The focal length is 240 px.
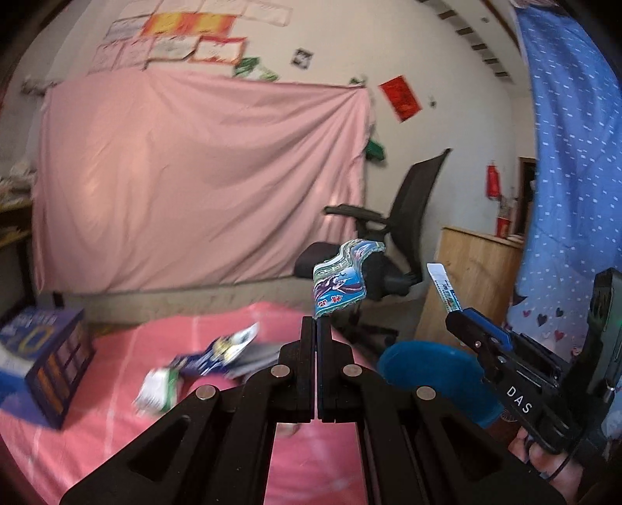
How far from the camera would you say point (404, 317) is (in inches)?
61.87

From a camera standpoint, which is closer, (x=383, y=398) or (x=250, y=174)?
(x=383, y=398)

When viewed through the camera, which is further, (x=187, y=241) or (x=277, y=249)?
(x=277, y=249)

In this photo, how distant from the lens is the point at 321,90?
1092 mm

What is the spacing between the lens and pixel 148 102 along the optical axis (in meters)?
0.750

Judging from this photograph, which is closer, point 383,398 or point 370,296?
point 383,398

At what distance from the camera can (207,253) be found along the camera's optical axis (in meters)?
1.095

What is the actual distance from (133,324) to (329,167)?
1.423m

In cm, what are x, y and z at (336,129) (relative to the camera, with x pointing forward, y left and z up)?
(118.6, -13.8, 74.8)

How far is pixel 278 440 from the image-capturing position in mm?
180

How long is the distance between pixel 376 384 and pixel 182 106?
1278 mm

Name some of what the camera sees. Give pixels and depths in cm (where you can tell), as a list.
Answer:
- pink table (117, 427)
- green-white packet (158, 390): 19.3 cm
- purple box (43, 361)

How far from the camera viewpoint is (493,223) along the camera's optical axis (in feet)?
7.717

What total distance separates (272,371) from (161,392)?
8.49 inches

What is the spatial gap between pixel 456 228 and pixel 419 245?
6.37 inches

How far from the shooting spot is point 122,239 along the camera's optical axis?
0.873 meters

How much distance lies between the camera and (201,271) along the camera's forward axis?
110.6 cm

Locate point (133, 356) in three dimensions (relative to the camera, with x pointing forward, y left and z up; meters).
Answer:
(0.241, 0.244, -0.130)
